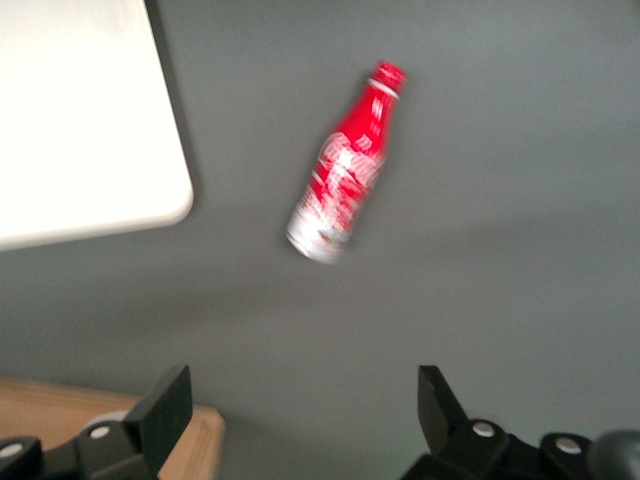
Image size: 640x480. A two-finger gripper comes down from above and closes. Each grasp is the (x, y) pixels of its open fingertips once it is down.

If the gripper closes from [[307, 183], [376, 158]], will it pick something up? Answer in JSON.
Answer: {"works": false, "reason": "finger_hits_object"}

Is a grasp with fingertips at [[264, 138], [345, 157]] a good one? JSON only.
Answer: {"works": false, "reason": "finger_hits_object"}

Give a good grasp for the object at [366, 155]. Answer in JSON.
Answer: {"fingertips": [[312, 148], [379, 176]]}

